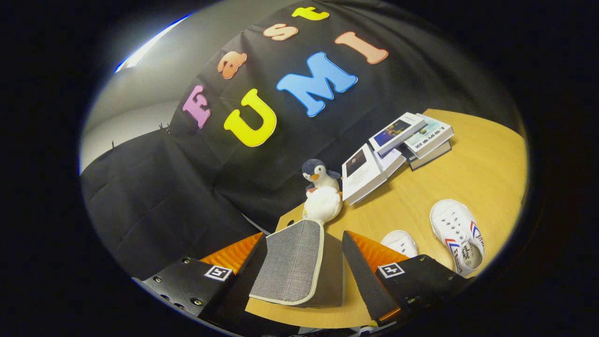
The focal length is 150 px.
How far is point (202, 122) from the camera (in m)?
0.853
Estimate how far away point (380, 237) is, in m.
0.341
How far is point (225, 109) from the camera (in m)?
0.791
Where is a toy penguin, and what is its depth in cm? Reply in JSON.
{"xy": [323, 177], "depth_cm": 63.2}
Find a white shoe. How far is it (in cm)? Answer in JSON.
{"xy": [398, 240], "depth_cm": 26.0}
